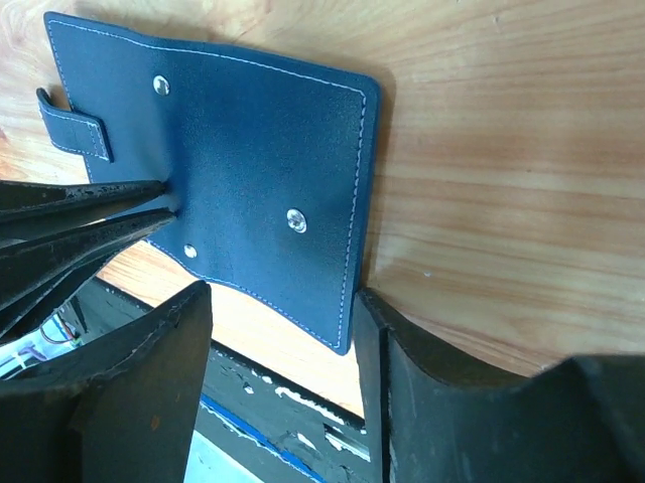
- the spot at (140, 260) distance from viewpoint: 26.4 centimetres
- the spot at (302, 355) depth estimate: 19.6 centimetres
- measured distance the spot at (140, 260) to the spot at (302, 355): 13.1 centimetres
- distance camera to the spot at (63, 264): 13.6 centimetres
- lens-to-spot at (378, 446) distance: 9.7 centimetres
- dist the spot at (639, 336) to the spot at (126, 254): 26.3 centimetres
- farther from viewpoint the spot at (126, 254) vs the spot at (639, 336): the spot at (126, 254)
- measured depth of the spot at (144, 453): 8.2 centimetres
